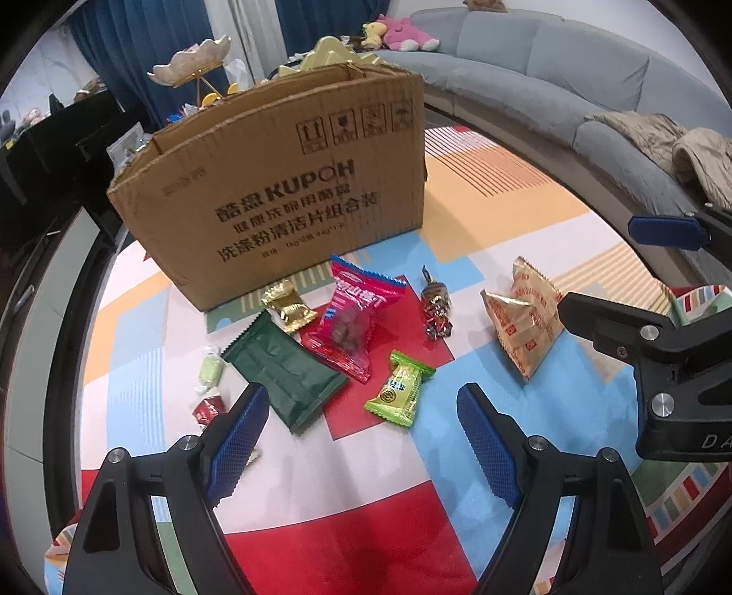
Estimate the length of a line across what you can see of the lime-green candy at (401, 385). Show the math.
Physical span ≈ 4.2 cm
Endpoints: (385, 420), (414, 360)
Span in pixels = √((414 − 385)² + (420 − 360)²) = 67 px
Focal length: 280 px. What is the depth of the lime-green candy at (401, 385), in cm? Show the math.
Depth = focal length × physical span / span in pixels = 280 × 4.2 / 67 = 17.6 cm
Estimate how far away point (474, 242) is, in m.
0.25
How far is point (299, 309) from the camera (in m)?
0.21
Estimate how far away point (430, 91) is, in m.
1.12
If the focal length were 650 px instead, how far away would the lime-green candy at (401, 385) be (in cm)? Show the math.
Depth = focal length × physical span / span in pixels = 650 × 4.2 / 67 = 40.7 cm
